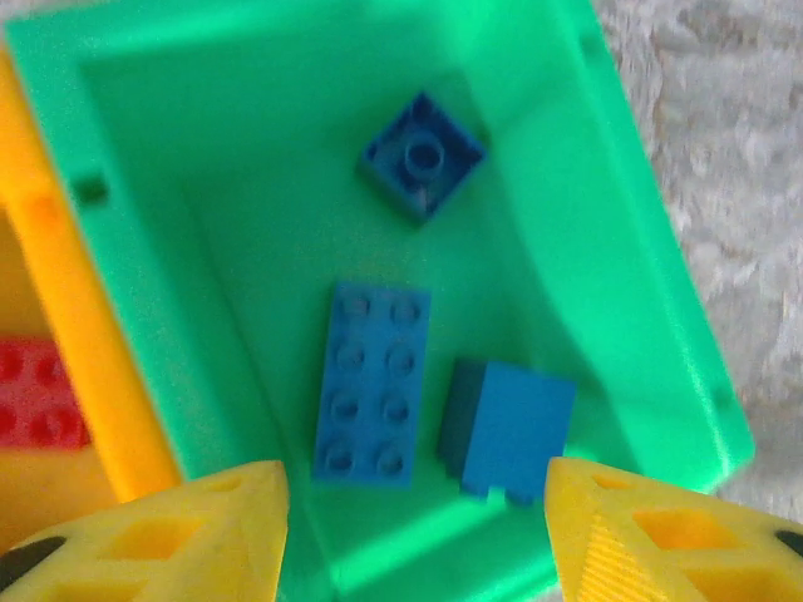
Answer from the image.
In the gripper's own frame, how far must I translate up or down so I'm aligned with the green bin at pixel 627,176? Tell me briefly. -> Move 1.9 inches up.
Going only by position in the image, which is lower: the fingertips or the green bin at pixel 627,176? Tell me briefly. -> In the image, the fingertips appear lower than the green bin at pixel 627,176.
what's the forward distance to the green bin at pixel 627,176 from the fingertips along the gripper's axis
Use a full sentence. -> The approach-axis offset between the TCP and the green bin at pixel 627,176 is 1.9 inches.
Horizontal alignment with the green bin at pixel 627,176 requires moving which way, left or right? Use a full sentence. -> Compared with the jaws, the green bin at pixel 627,176 is off to the right.
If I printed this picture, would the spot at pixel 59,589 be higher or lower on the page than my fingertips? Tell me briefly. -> In the picture, the spot at pixel 59,589 appears lower than the fingertips.
